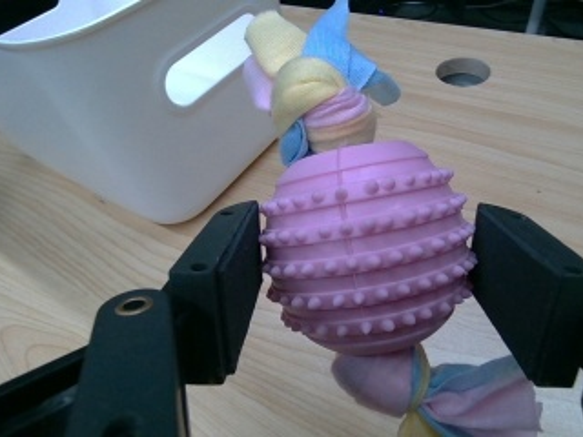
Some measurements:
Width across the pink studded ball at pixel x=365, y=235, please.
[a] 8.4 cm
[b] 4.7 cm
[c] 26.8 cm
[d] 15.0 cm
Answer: [b]
